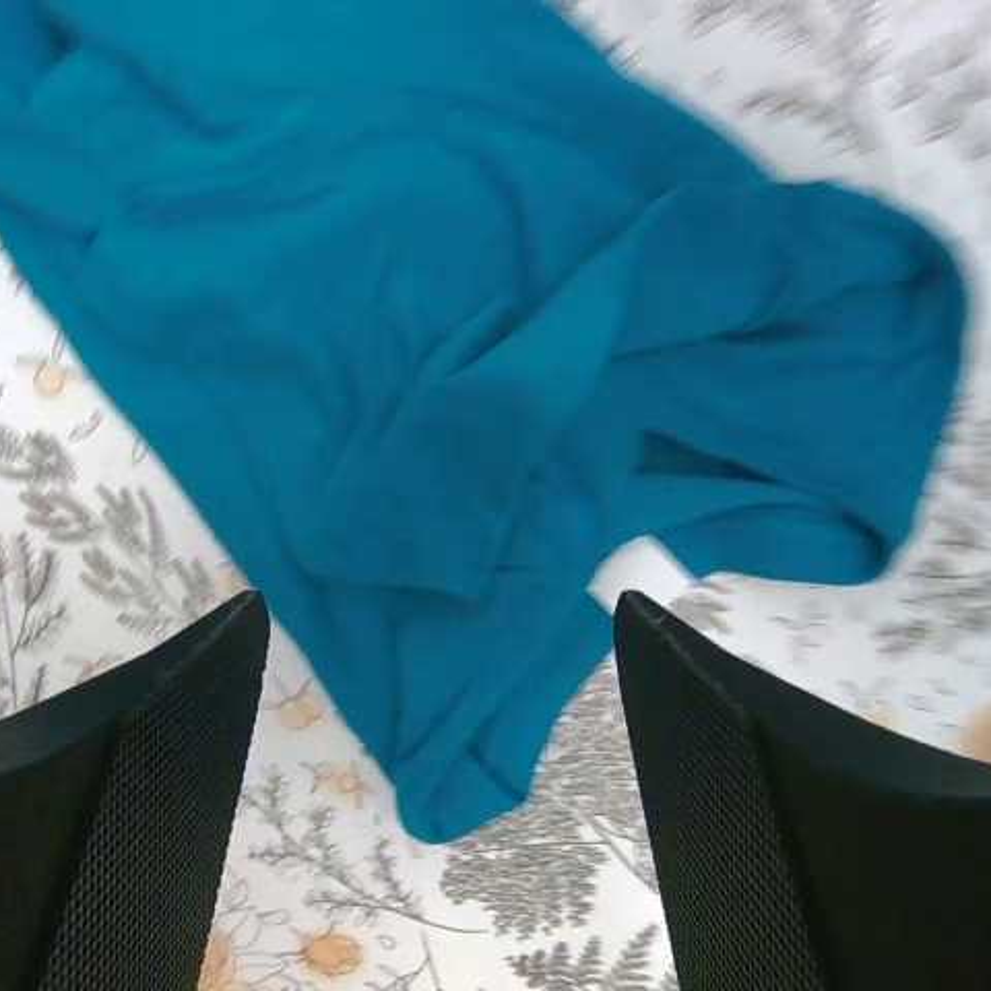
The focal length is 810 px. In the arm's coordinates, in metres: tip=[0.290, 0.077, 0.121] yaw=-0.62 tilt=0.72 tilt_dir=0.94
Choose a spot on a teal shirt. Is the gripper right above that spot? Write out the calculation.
Teal shirt: at (449, 310)
Where the gripper would land: (442, 529)
Error right in the image ≈ 0.002 m
Error up in the image ≈ 0.063 m
Image right, in the arm's axes = (cos(yaw), sin(yaw)) = (cos(-0.62), sin(-0.62)) = (0.814, -0.581)
Image up, in the arm's axes = (-sin(yaw), cos(yaw)) = (0.581, 0.814)
Move = error right × image right + error up × image up = 0.002 × (0.814, -0.581) + 0.063 × (0.581, 0.814) = (0.038, 0.050) m
New position = tip + move = (0.290, 0.077) + (0.038, 0.050) = (0.328, 0.127) m
Distance to move = √(0.038² + 0.050²) = 0.063 m
Lined up (within 0.02 m)? 0.063 ≥ 0.02, so no
